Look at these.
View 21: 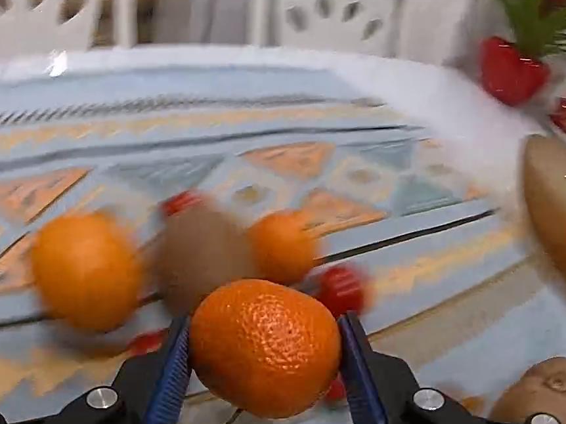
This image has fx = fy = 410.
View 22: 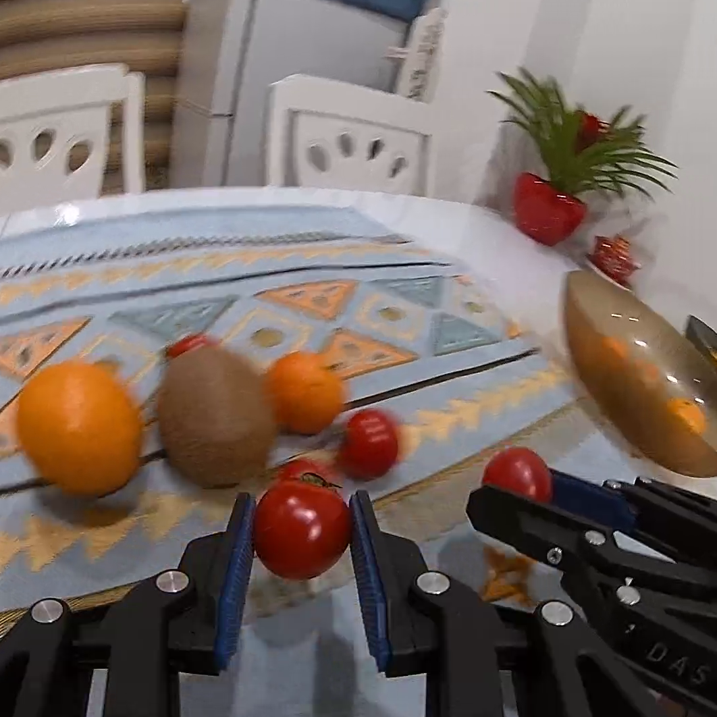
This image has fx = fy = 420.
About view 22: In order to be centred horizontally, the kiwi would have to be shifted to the right.
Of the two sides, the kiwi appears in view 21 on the right.
